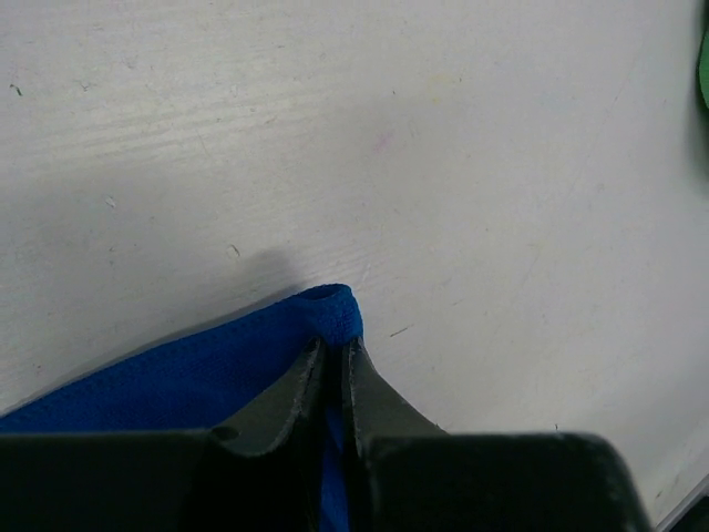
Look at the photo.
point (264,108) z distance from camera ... 15.2 centimeters
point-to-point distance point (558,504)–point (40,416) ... 15.5 centimeters
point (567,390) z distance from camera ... 26.4 centimeters
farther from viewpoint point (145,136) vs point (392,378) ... point (392,378)
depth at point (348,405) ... 8.8 centimeters
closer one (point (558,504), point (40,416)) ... point (558,504)
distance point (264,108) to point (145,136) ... 4.0 centimeters
